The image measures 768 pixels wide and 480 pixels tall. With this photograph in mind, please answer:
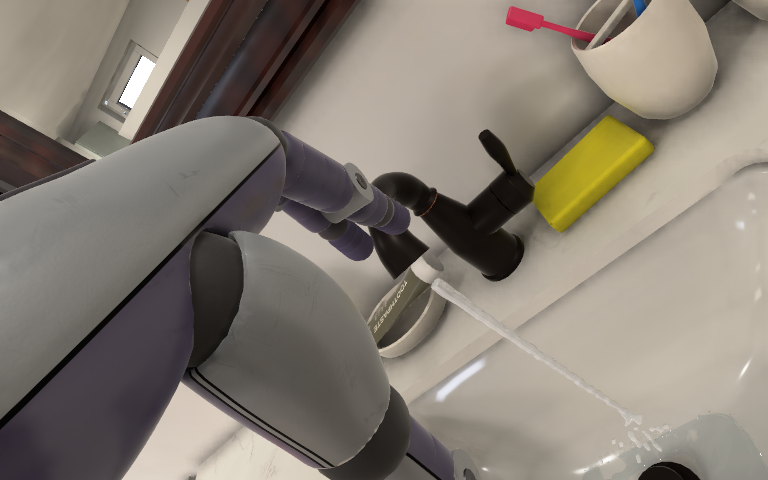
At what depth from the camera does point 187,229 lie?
0.078 metres

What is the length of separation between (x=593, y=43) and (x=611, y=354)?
29.1cm

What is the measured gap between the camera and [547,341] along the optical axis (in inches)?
18.95

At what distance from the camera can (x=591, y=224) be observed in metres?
0.440

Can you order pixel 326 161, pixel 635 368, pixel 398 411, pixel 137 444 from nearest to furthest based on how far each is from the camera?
pixel 137 444, pixel 398 411, pixel 326 161, pixel 635 368

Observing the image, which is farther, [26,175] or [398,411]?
[26,175]

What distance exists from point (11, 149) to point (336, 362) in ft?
1.865

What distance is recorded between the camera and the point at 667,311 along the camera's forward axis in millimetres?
436

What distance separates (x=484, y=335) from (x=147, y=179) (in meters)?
0.440

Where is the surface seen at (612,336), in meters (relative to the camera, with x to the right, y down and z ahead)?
(0.223, 0.094, 0.460)

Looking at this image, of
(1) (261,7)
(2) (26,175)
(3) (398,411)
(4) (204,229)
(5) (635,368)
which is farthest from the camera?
(2) (26,175)

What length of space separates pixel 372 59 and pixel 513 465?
461mm

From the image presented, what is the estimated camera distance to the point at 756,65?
15.22 inches

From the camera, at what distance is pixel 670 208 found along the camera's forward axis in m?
0.392

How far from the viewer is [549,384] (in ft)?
1.635

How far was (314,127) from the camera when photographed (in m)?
0.515

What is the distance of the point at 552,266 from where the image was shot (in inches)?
17.81

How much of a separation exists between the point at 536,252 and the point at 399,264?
0.638 ft

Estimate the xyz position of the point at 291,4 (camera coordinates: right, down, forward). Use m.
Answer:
(-0.082, -0.208, 0.418)

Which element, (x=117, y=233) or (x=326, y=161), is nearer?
(x=117, y=233)

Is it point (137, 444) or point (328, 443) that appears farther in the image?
point (328, 443)

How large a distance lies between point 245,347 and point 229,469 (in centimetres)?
85.7

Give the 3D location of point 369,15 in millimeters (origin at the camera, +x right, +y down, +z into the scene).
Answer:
(-14, -213, 448)
